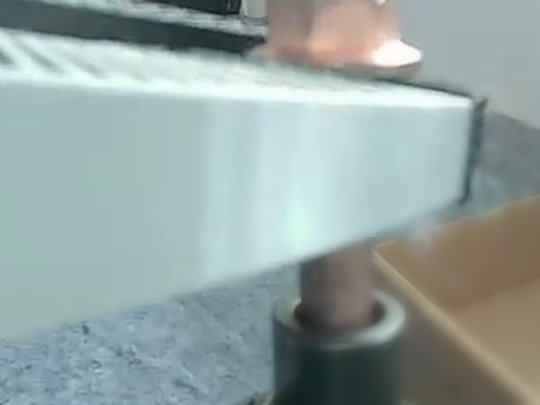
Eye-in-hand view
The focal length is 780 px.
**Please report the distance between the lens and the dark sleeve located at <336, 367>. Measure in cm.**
10.1cm

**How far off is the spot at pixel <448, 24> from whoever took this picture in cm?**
58.4cm

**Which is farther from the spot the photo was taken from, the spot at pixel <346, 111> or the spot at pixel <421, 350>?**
The spot at pixel <421, 350>

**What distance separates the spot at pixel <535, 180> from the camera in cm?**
47.5cm

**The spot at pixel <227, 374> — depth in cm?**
33.2cm

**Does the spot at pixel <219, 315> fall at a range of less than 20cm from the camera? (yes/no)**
No

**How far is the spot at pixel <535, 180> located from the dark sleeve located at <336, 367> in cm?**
40.7cm

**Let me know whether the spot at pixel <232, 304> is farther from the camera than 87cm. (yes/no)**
No

